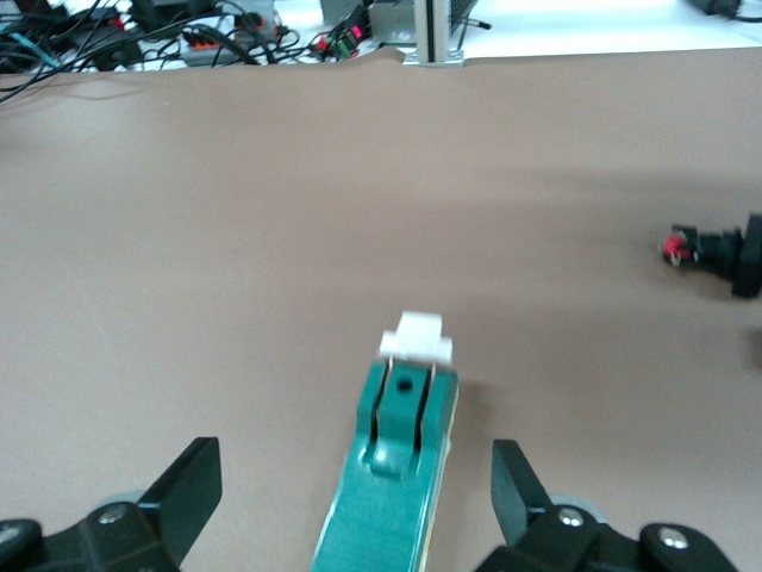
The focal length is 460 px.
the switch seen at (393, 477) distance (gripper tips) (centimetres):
5.5
